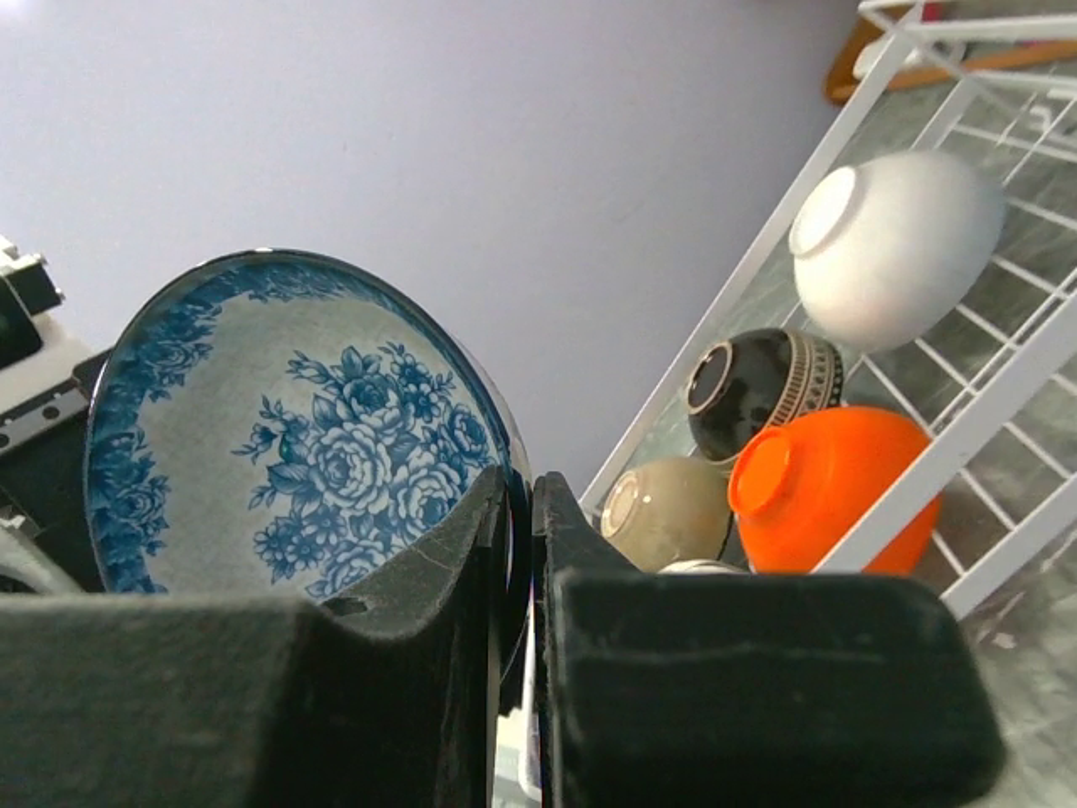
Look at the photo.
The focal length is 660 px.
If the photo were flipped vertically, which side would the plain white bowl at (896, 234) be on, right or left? right
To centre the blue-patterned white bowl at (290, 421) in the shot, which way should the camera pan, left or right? left
